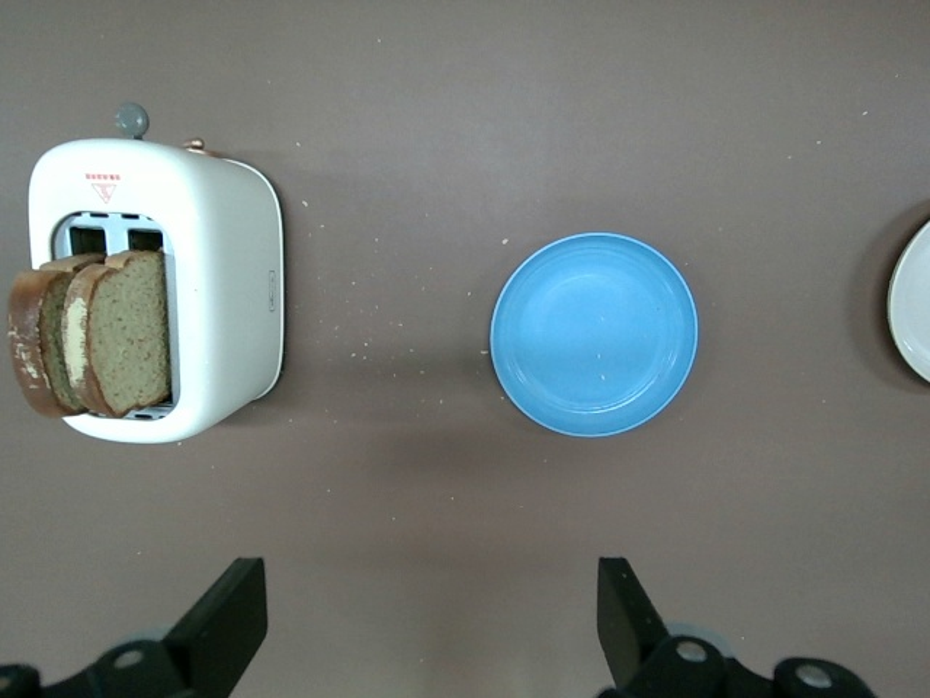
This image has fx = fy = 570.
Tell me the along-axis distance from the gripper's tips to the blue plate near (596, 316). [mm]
396 millimeters

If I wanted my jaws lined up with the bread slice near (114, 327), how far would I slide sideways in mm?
left by 220 millimeters

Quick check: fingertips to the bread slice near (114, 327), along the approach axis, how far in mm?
202 millimeters

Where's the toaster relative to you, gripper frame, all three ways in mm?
left by 241 millimeters / up by 152 millimeters / forward by 234 millimeters

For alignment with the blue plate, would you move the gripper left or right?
right

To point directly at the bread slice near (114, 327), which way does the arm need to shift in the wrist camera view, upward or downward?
up

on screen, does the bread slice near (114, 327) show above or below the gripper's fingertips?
above

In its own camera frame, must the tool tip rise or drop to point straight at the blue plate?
up

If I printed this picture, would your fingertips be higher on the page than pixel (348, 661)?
yes

